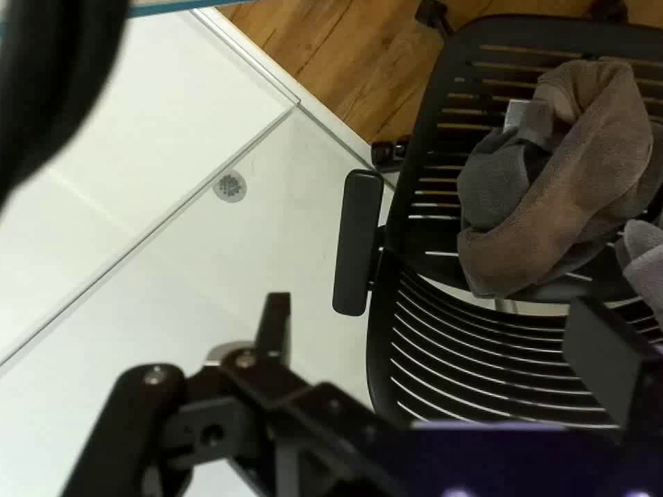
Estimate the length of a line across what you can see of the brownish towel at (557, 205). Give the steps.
Real span ≈ 40.9 cm
Endpoints: (513, 292), (629, 66)
Apparent span = √((629 − 513)² + (292 − 66)²) = 254 px
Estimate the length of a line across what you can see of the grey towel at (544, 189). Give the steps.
Real span ≈ 38.1 cm
Endpoints: (463, 269), (639, 96)
Apparent span = √((639 − 463)² + (269 − 96)²) = 247 px
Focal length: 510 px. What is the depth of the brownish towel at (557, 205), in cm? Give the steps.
Depth = focal length × real span ÷ apparent span = 510 × 40.9 ÷ 254 = 82.1 cm
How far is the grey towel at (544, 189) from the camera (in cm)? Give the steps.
Depth = focal length × real span ÷ apparent span = 510 × 38.1 ÷ 247 = 78.7 cm
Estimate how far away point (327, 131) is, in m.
1.443
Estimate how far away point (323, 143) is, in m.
1.442
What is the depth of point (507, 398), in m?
0.731
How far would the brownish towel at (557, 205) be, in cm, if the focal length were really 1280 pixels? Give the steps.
Depth = focal length × real span ÷ apparent span = 1280 × 40.9 ÷ 254 = 206.1 cm
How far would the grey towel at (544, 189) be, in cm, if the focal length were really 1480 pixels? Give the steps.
Depth = focal length × real span ÷ apparent span = 1480 × 38.1 ÷ 247 = 228.3 cm
